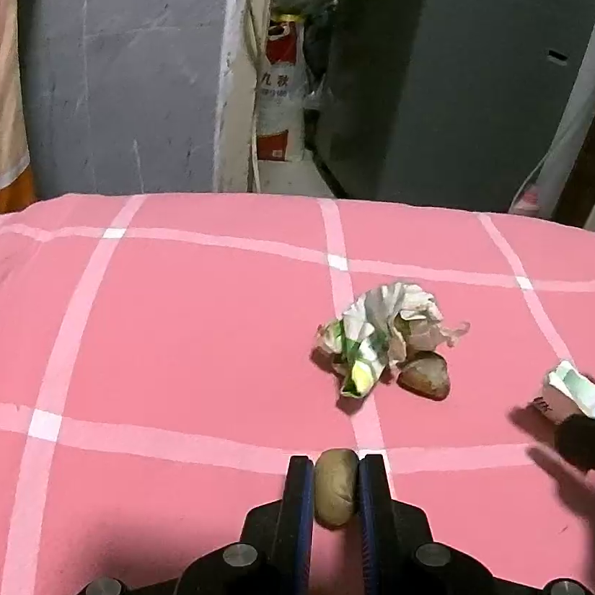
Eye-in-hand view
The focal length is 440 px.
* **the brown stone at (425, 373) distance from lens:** 16 centimetres
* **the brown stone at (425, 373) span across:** 2 centimetres
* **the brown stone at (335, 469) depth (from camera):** 12 centimetres
